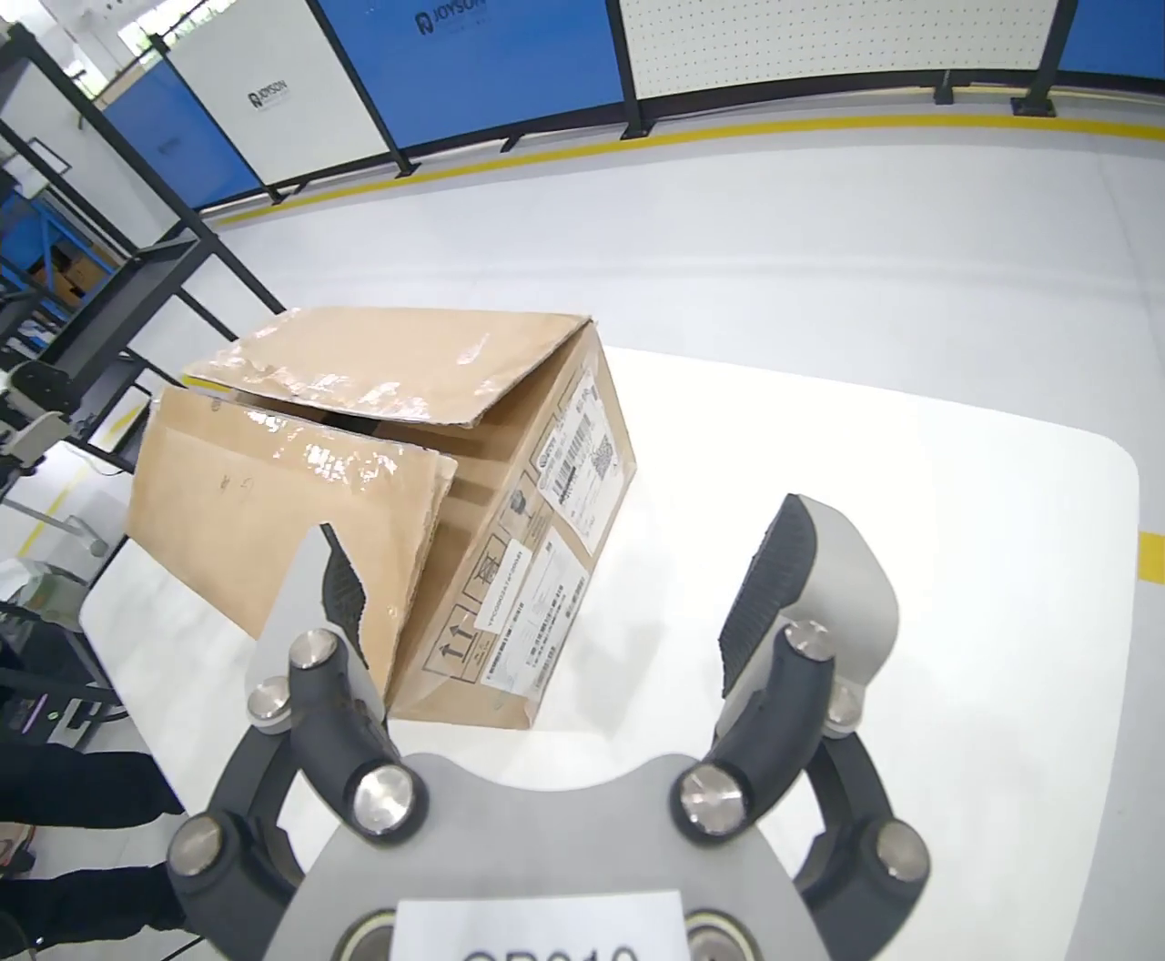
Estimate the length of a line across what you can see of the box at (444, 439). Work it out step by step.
Actual size ≈ 29.4 cm
Edges: (363, 308), (565, 637)
Apparent size = sqrt((565 - 363)^2 + (637 - 308)^2) = 386 px
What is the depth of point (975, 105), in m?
1.34
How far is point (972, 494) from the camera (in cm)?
29.0
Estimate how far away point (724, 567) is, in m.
0.32
